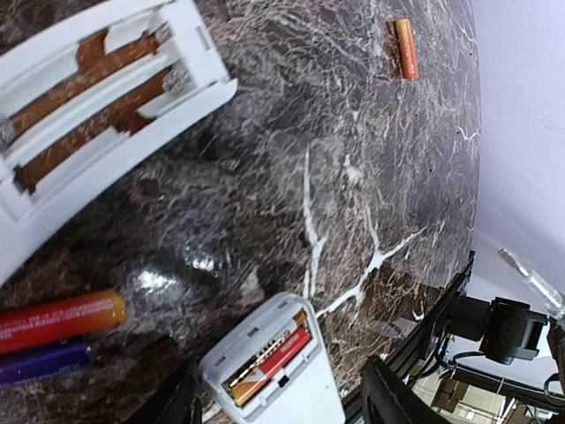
distance from pixel x=154, y=175 to pixel x=310, y=311? (in centimetres) They're about 8.4 centimeters apart.
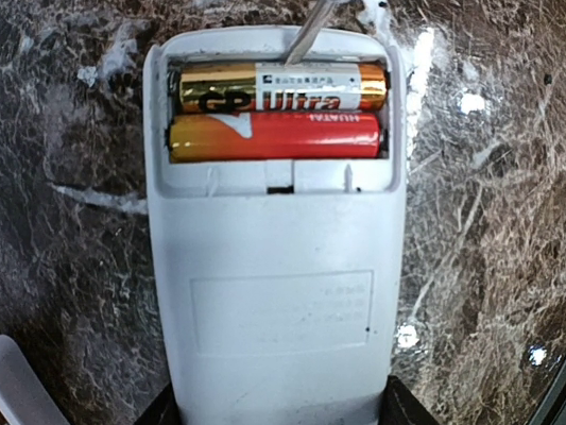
distance from pixel x=47, y=394 to pixel x=136, y=250? (in centimetres) They're about 6.6 centimeters apart.
